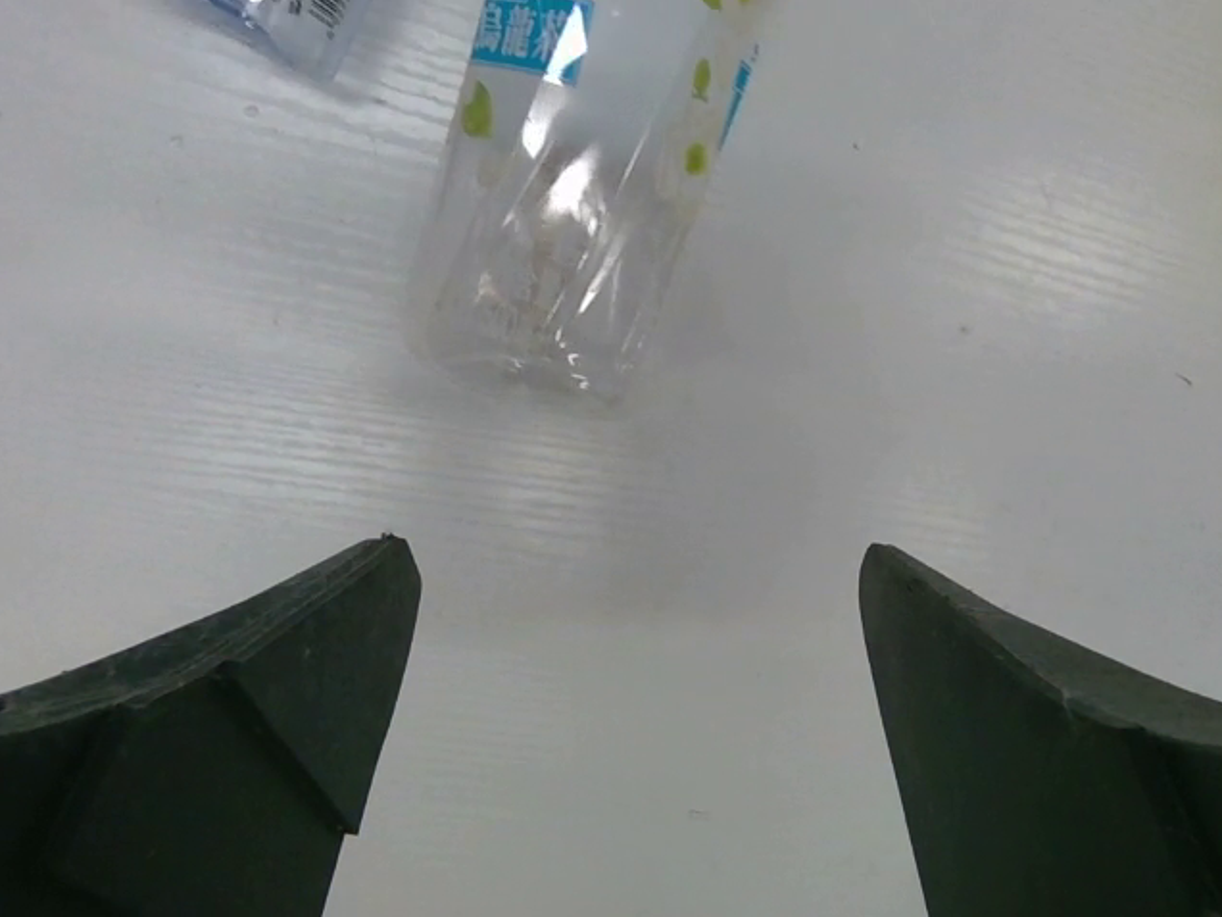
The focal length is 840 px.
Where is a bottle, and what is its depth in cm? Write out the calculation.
Position in the image: (606, 79)
Endpoints: (448, 138), (699, 204)
Apparent span = sqrt((699 - 448)^2 + (204 - 138)^2) = 260 px
Physical span ≈ 5.8 cm
Distance from the camera = focal length * physical span / apparent span = 840 * 5.8 / 260 = 18.7 cm
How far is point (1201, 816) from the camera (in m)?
0.053
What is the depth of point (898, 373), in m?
0.273
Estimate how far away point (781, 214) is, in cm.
24.9
